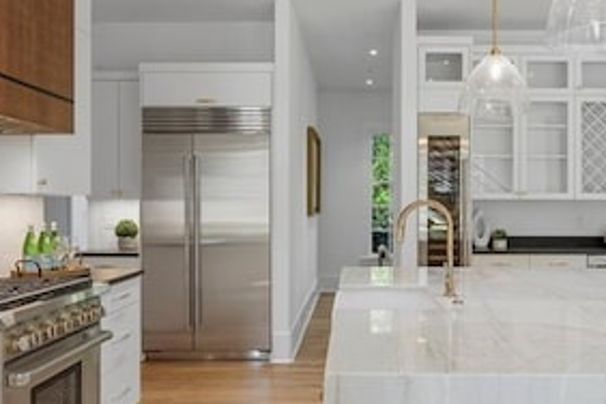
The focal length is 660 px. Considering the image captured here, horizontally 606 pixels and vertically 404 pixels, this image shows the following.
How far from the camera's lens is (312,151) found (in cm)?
768

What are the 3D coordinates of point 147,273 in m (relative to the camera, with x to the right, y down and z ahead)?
(-1.24, 0.58, 5.50)

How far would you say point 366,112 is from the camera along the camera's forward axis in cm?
955

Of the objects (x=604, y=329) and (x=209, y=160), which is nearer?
(x=604, y=329)

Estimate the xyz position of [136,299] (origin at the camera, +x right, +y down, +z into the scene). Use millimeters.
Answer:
(-981, 584, 4083)

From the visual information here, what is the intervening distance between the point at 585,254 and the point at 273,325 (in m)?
2.66

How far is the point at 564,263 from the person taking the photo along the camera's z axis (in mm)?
5370

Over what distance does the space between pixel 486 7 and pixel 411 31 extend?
2.31ft

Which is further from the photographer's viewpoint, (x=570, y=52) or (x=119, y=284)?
(x=119, y=284)

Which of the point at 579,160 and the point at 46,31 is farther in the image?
the point at 579,160

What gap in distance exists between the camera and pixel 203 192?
546 centimetres

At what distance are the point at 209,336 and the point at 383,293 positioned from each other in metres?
3.07

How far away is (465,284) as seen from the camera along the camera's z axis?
295 cm

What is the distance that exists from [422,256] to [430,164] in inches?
30.1

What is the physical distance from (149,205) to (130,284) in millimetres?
1634

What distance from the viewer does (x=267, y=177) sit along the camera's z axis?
17.8ft

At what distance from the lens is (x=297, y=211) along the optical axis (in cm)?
613

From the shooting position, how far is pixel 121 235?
557 centimetres

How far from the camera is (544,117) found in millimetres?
5766

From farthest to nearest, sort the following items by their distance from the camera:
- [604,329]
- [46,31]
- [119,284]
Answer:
1. [119,284]
2. [46,31]
3. [604,329]

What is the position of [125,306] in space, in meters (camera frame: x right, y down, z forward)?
(-1.00, 0.59, 3.90)

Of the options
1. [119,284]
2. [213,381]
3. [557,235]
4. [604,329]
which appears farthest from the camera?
[557,235]

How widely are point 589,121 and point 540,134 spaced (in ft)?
1.45
